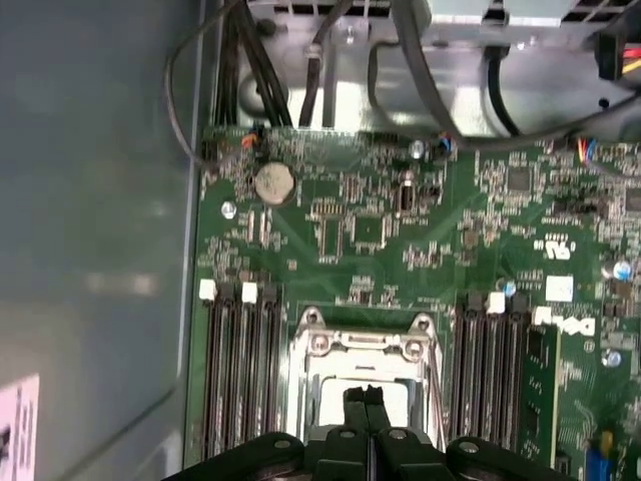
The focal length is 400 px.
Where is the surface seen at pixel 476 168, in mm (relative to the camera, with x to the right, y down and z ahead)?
(79, -40, 199)

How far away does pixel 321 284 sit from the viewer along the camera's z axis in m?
0.202

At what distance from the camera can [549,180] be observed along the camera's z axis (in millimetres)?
197

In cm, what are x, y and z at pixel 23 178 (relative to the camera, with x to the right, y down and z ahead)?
(-7.2, -1.7, 9.6)

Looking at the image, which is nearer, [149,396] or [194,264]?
[149,396]

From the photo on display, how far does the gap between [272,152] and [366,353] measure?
4.37 inches

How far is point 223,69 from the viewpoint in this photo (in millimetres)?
219

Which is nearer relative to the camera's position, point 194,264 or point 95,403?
point 95,403

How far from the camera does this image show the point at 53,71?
0.103 meters

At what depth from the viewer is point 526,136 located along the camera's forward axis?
0.190 metres

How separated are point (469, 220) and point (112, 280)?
0.161 meters

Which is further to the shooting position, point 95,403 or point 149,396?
point 149,396

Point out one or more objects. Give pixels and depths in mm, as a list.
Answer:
- silver cpu cover [366, 346]: 194 mm

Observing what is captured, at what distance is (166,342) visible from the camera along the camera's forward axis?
184mm

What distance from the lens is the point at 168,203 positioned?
17.8 cm

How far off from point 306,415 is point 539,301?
129mm

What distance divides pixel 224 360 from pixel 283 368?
0.099ft

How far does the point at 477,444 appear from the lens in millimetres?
104
